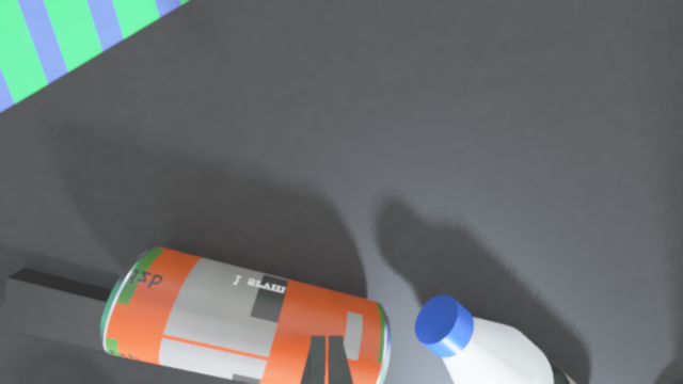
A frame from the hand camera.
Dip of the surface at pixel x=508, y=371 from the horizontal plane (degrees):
33
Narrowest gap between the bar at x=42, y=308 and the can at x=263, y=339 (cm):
0.8
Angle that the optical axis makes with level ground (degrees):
74
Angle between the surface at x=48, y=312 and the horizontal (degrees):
0
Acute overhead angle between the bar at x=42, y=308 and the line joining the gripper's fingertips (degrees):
18
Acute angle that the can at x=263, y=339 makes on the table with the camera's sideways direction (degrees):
18
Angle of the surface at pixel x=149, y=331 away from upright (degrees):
78
